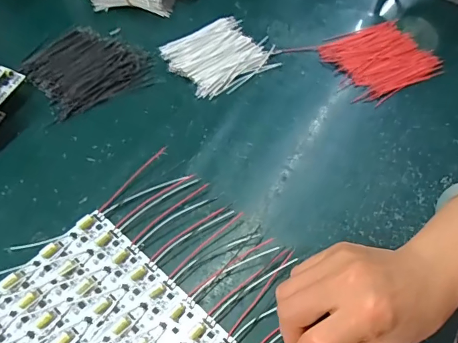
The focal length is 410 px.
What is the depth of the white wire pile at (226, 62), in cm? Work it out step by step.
Endpoints: (159, 49), (280, 64)
Physical span ≈ 13.0 cm
Span in the image = √((280 − 159)² + (64 − 49)²) = 122 px
Depth = focal length × physical span ÷ span in the image = 410 × 13.0 ÷ 122 = 43.7 cm
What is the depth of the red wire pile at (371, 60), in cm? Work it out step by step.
Endpoints: (316, 49), (441, 67)
Physical span ≈ 13.6 cm
Span in the image = √((441 − 316)² + (67 − 49)²) = 126 px
Depth = focal length × physical span ÷ span in the image = 410 × 13.6 ÷ 126 = 44.3 cm
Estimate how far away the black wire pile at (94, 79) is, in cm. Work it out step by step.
Endpoints: (49, 103), (146, 53)
Physical span ≈ 11.3 cm
Span in the image = √((146 − 49)² + (103 − 53)²) = 109 px
Depth = focal length × physical span ÷ span in the image = 410 × 11.3 ÷ 109 = 42.5 cm
